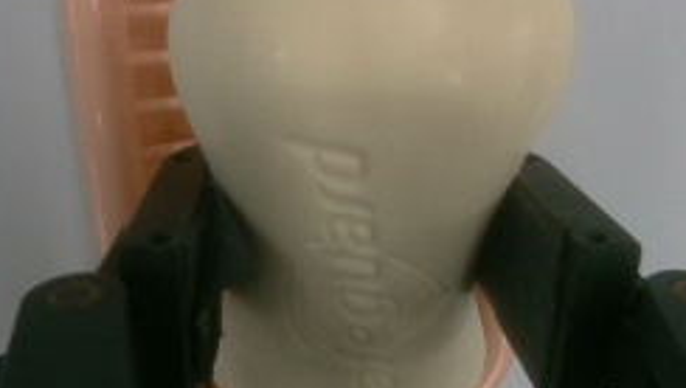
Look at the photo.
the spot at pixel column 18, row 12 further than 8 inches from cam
Nope
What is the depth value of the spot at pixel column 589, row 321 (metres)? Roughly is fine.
About 0.08 metres from the camera.
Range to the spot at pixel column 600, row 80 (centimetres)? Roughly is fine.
Roughly 17 centimetres from the viewpoint.
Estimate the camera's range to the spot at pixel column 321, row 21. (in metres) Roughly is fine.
Roughly 0.07 metres from the viewpoint.
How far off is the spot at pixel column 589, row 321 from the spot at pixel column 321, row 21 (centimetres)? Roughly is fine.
About 5 centimetres, straight-line.
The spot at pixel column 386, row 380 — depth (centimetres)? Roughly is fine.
Close to 9 centimetres.
